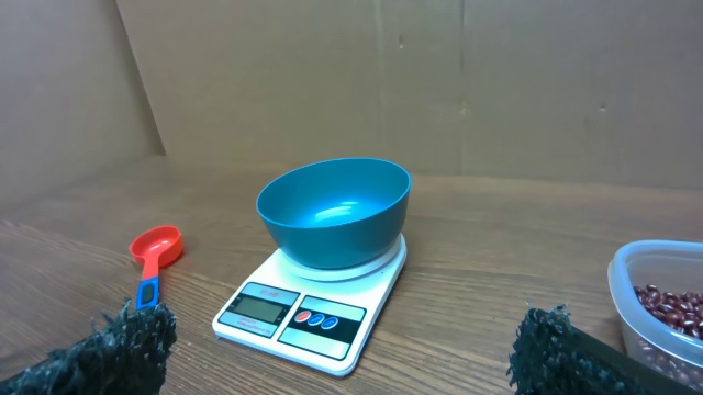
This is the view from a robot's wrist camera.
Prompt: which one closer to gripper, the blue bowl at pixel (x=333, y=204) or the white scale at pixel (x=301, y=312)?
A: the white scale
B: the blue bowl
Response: A

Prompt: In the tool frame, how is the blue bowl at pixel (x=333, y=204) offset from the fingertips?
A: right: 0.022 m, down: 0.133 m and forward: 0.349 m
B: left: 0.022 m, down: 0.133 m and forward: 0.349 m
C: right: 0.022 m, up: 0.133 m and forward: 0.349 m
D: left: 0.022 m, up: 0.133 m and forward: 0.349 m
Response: B

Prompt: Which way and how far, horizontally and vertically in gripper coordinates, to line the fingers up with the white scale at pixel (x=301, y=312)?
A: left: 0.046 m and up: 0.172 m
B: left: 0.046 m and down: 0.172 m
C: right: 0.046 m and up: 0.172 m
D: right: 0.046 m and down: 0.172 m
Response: B

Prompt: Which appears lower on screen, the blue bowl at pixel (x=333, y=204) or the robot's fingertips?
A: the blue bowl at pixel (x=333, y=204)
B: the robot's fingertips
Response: B

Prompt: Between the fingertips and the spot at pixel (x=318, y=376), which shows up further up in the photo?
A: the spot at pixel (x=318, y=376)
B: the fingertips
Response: B

